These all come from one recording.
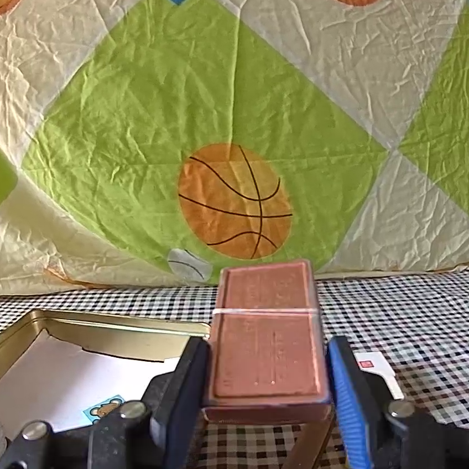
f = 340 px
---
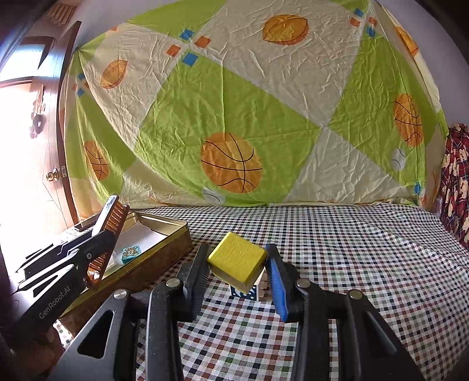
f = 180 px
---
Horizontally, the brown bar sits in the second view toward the left.
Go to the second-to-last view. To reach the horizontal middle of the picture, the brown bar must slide left.
